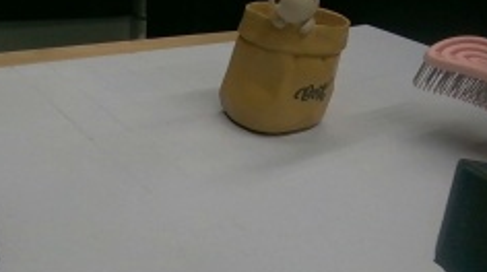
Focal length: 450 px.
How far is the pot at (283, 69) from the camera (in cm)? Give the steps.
Real span ≈ 7.3 cm
Edge pixels: (263, 132), (294, 28)
Span in pixels = √((294 - 263)² + (132 - 28)²) = 109 px
Depth = focal length × real span / span in pixels = 450 × 7.3 / 109 = 30.1 cm
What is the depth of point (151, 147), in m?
0.30
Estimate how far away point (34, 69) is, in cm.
39.1
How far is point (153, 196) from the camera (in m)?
0.25
